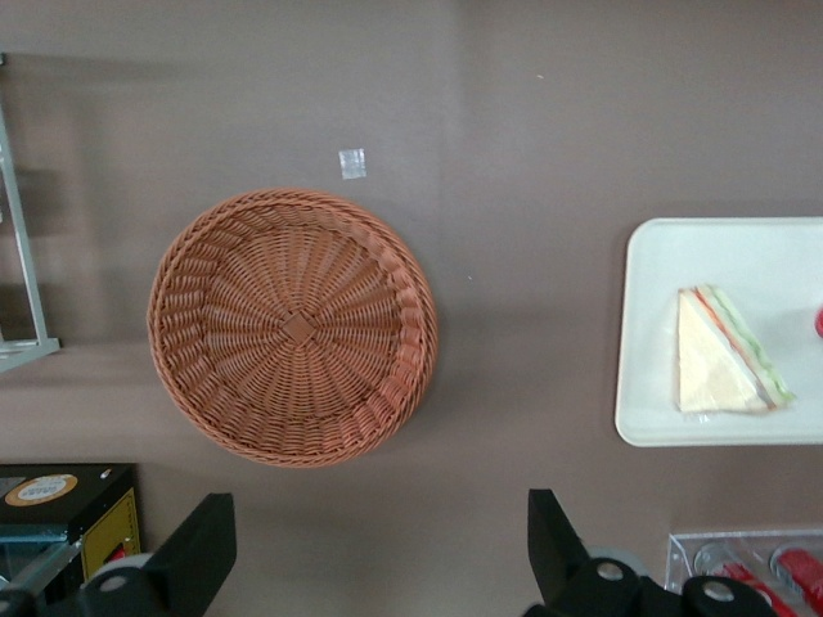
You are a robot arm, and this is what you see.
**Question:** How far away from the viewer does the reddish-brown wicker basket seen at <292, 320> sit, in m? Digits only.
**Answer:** 0.550

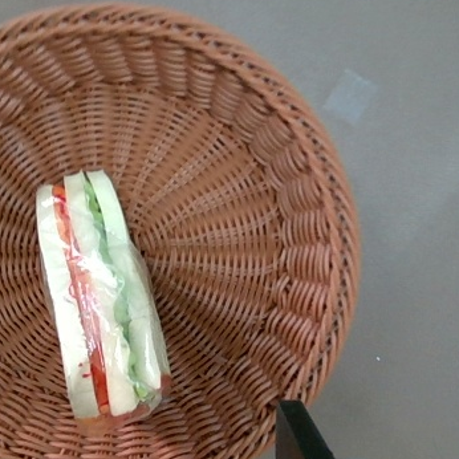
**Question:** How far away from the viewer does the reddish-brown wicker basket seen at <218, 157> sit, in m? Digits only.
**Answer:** 0.333

